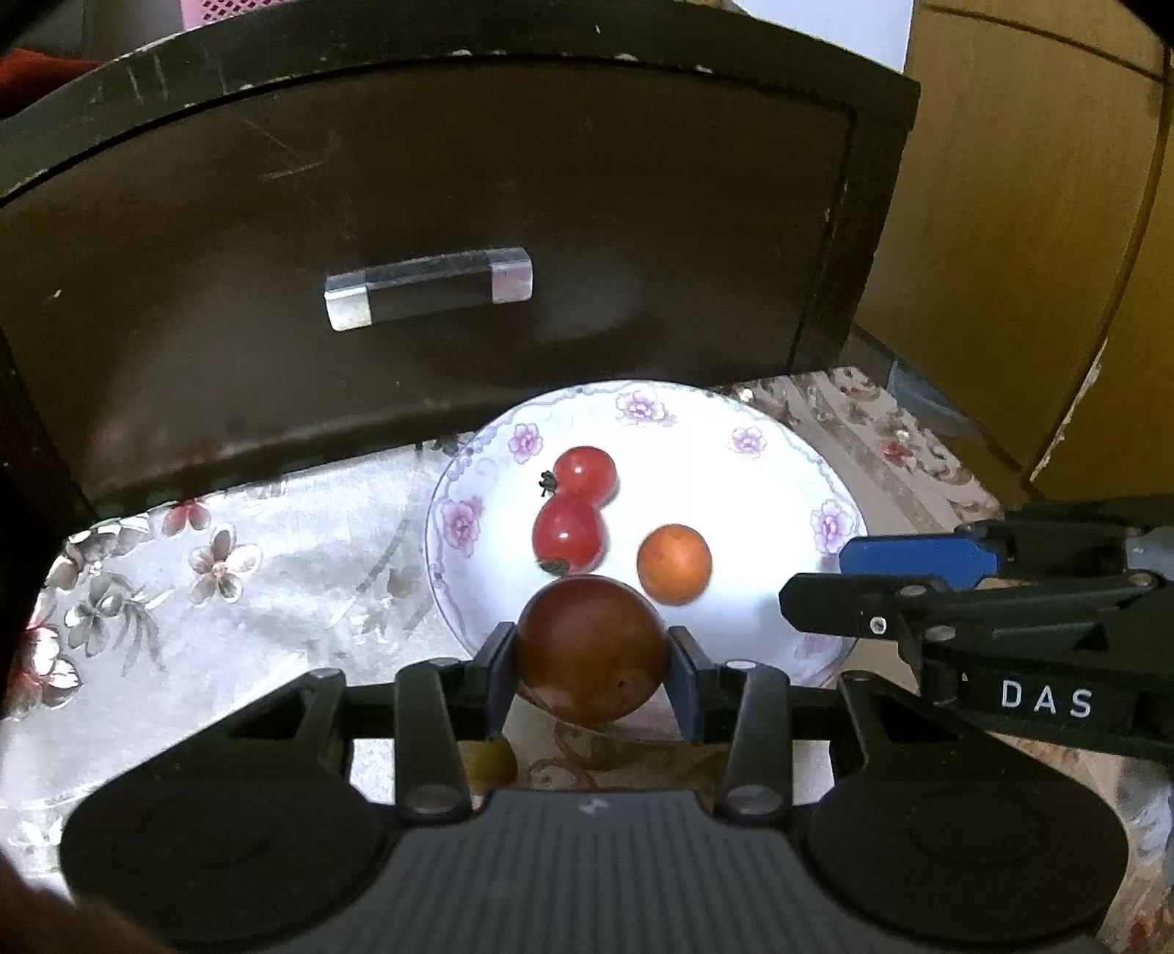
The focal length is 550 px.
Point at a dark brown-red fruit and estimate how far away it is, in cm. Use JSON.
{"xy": [591, 646], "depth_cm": 12.5}
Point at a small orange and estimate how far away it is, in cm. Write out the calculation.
Location: (673, 563)
Endpoints: (674, 524), (674, 606)
Size in pixels = 606 - 524 = 82 px
Actual size: about 3.3 cm
Distance from the camera = focal length * actual size / size in pixels = 550 * 3.3 / 82 = 22.1 cm
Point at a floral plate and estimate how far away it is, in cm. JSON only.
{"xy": [824, 475], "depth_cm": 23.7}
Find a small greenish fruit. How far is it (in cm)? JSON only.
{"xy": [490, 764], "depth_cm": 16.1}
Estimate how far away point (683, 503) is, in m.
0.26
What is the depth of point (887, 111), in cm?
21.4
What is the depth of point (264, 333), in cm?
20.7
